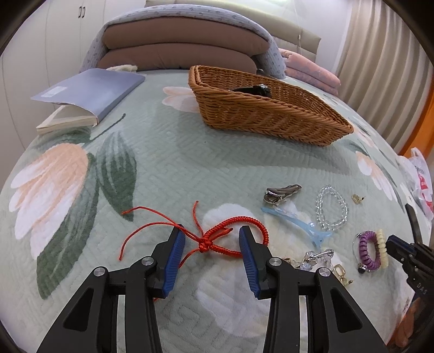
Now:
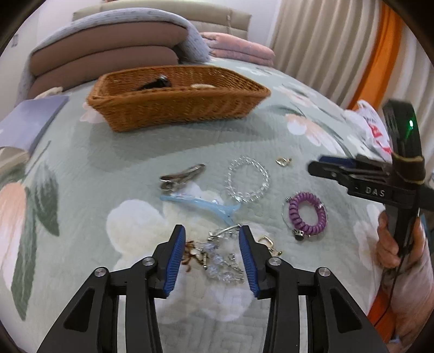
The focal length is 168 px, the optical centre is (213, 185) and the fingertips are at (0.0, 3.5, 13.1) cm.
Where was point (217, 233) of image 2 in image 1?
[316, 255]
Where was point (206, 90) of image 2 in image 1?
[308, 113]
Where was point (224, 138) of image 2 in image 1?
[313, 164]
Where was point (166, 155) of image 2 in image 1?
[265, 167]
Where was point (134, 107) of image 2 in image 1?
[240, 108]
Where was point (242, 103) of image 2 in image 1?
[330, 133]
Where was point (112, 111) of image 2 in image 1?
[217, 104]
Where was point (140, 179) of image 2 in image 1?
[240, 185]
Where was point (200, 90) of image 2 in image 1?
[303, 111]
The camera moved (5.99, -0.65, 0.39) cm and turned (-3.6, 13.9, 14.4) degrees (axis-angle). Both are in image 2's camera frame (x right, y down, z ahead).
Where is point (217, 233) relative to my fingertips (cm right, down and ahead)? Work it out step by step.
Same point in image 1: (316, 255)
Lens distortion: too large to triangulate
Estimated depth ≈ 14.0 cm
Right of the camera = (x − centre x) × depth / focal length = (217 − 213) × 14.0 / 168 = 0.3 cm
Down from the camera = (y − centre y) × depth / focal length = (233 − 185) × 14.0 / 168 = 4.0 cm
Offset = (right, down, depth) − fingertips = (0.3, 4.0, 14.0) − (0.0, 3.5, 13.1) = (0.3, 0.5, 0.9) cm
Between the fingers? maybe
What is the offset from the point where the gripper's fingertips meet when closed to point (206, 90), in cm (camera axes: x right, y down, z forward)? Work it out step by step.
Same point in image 1: (308, 113)
Lens distortion: too large to triangulate
Estimated depth ≈ 18.8 cm
Right of the camera ≈ -0.9 cm
Down from the camera ≈ -12.0 cm
Offset = (right, down, depth) − fingertips = (-0.9, -12.0, 18.8) − (0.0, 3.5, 13.1) = (-0.9, -15.5, 5.7) cm
Between the fingers? no
